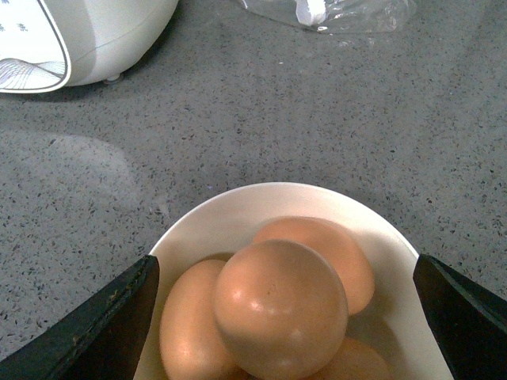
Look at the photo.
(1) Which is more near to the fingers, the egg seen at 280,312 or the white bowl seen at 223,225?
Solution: The egg
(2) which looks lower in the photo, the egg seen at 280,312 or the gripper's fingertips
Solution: The egg seen at 280,312
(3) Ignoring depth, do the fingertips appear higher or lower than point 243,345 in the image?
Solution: Higher
